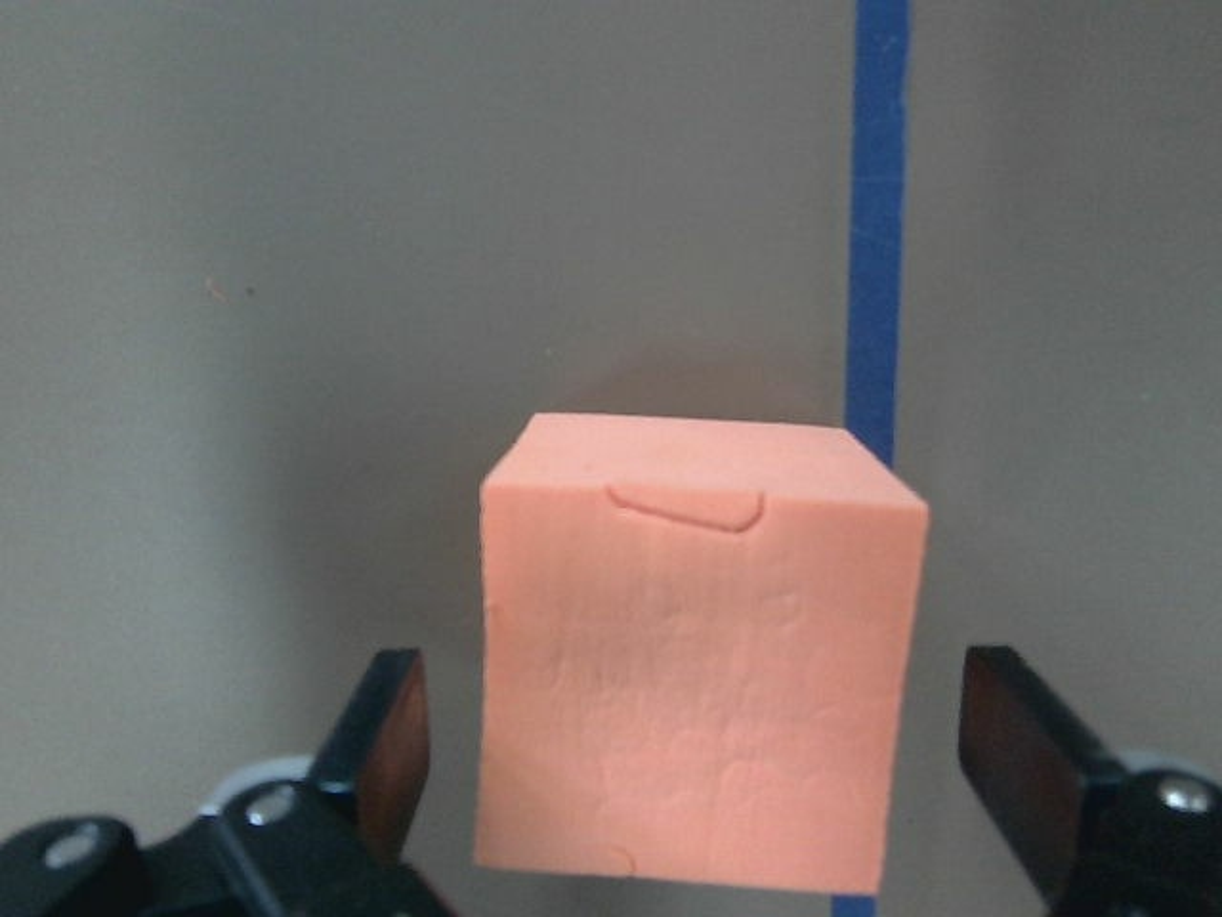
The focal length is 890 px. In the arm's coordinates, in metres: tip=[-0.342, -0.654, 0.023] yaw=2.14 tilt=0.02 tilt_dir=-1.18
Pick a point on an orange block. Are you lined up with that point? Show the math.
Orange block: pixel (701, 583)
Where the gripper would land: (690, 672)
Offset right in the picture ≈ 0.001 m
Offset up in the picture ≈ 0.029 m
Picture right, in the arm's axes = (cos(yaw), sin(yaw)) = (cos(2.14), sin(2.14)) = (-0.539, 0.842)
Picture up, in the arm's axes = (-sin(yaw), cos(yaw)) = (-0.842, -0.539)
Move = offset right × picture right + offset up × picture up = 0.001 × (-0.539, 0.842) + 0.029 × (-0.842, -0.539) = (-0.025, -0.015) m
Goal = tip + move = (-0.342, -0.654) + (-0.025, -0.015) = (-0.367, -0.669) m
Distance to move = √((-0.025)² + (-0.015)²) = 0.029 m
Lined up (within 0.02 m)? 0.029 ≥ 0.02, so no
